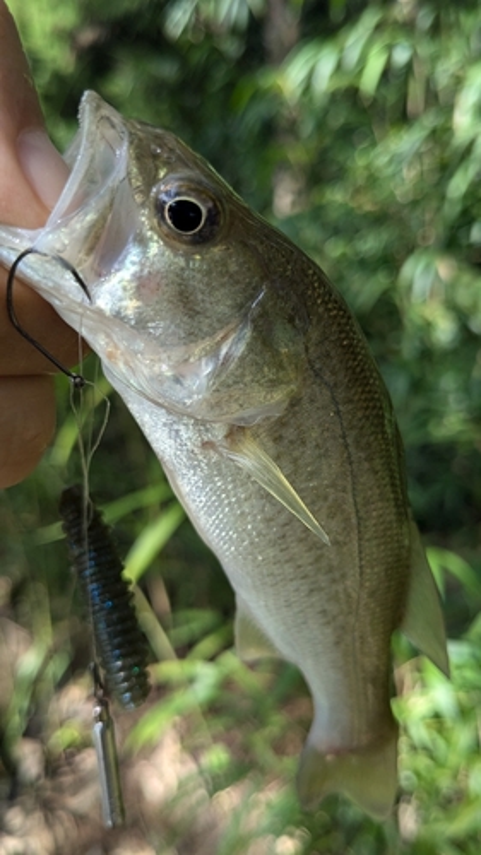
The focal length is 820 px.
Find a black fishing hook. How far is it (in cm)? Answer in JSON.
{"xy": [17, 324], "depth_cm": 14.1}
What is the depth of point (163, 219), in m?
0.14
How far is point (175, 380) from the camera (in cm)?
14.8
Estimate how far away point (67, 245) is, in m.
0.13
